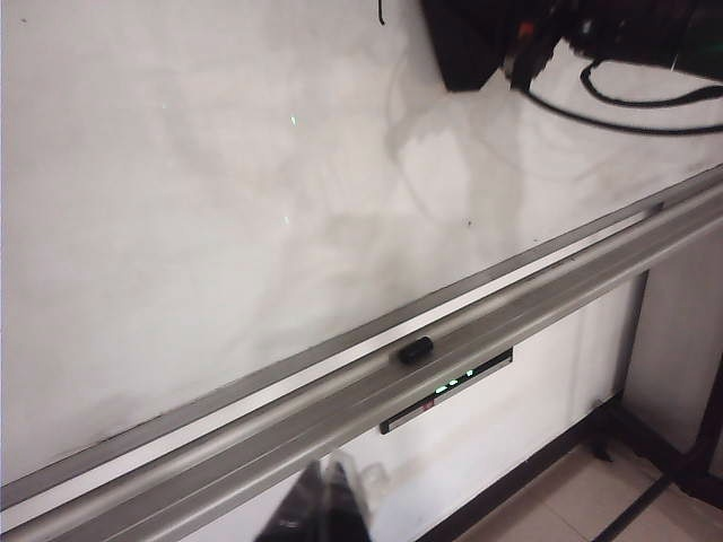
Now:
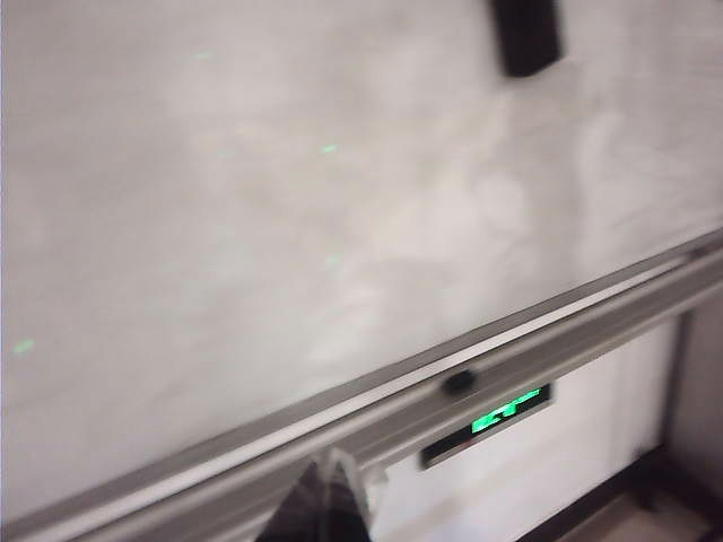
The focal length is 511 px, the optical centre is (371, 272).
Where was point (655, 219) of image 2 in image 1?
[621, 171]
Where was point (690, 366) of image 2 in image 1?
[646, 319]
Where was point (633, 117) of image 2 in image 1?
hidden
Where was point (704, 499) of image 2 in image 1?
[657, 447]
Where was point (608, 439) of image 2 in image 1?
[566, 393]
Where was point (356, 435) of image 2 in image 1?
[303, 413]
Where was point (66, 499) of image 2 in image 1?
out of view
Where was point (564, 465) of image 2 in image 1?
[524, 420]
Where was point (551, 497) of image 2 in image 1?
[512, 451]
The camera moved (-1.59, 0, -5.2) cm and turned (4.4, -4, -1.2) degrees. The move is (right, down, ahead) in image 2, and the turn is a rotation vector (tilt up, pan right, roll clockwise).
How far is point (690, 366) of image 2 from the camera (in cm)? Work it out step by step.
Match in image 1: (646, 319)
Lens distortion: small
Without the rotation = (646, 319) rotated by (-4.4, 4, 1.2) degrees = (696, 368)
Shift in x = 696 - 690 = 6 px, too small to triangulate
Depth by eye ~ 147.9 cm
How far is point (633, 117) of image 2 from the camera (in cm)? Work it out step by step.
Match in image 1: hidden, so can't triangulate
Depth by eye ~ 54.2 cm
